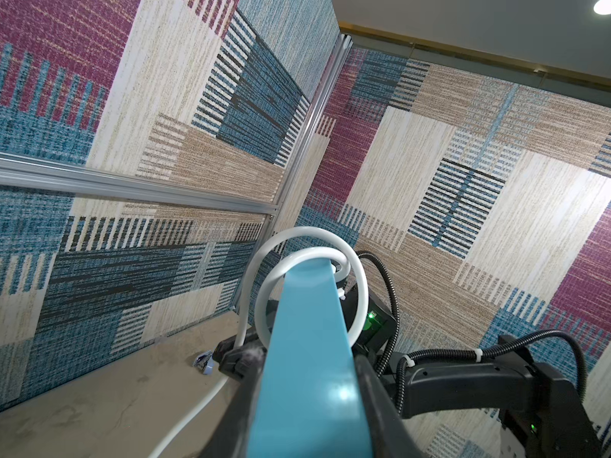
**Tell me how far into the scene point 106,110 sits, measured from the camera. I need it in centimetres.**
36.1 cm.

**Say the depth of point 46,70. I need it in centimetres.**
28.8 cm.

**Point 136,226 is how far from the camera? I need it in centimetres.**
49.4 cm.

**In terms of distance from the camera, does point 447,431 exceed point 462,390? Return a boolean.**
True

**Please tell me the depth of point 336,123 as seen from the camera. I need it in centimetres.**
82.9 cm.

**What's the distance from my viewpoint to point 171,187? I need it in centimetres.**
49.1 cm.

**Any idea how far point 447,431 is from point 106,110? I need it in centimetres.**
101.3 cm.

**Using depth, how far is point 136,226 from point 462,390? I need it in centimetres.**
58.6 cm.

